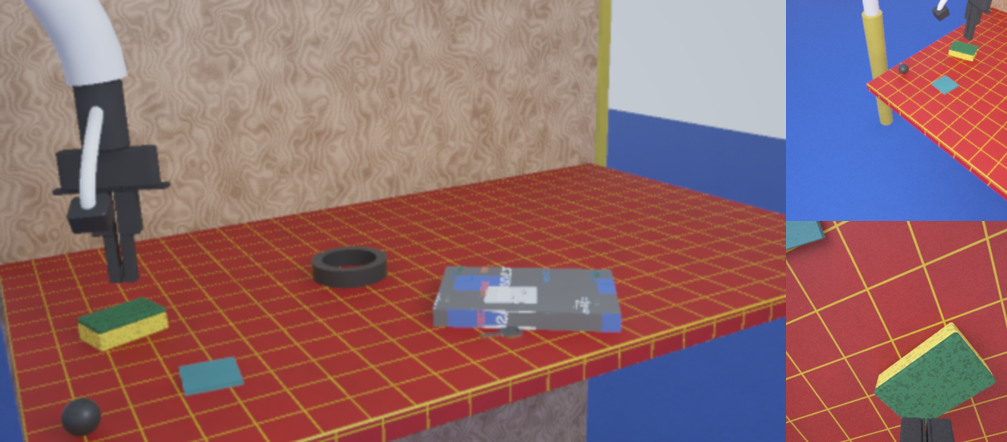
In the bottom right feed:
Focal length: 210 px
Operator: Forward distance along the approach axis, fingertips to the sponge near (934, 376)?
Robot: 0.039m or so.
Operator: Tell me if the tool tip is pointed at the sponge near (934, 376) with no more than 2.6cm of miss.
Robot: Yes
